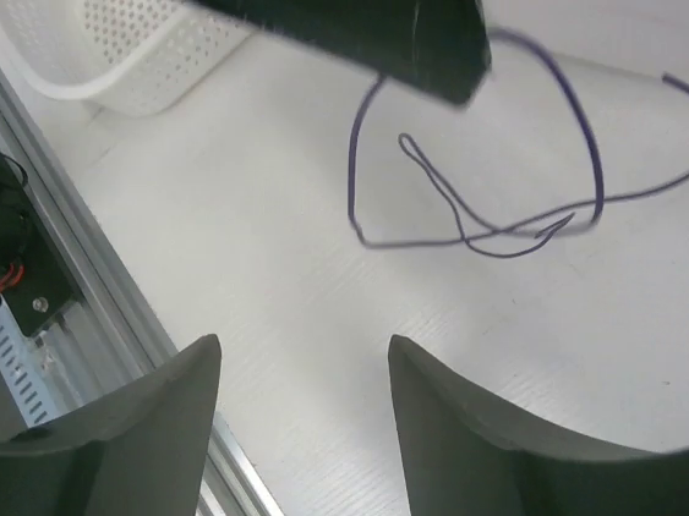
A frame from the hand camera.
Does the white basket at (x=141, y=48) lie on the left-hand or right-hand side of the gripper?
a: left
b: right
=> a
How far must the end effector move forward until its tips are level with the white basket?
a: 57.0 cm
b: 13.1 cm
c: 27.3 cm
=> c
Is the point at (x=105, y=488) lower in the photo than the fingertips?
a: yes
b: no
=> a
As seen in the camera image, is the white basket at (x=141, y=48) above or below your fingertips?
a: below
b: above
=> b
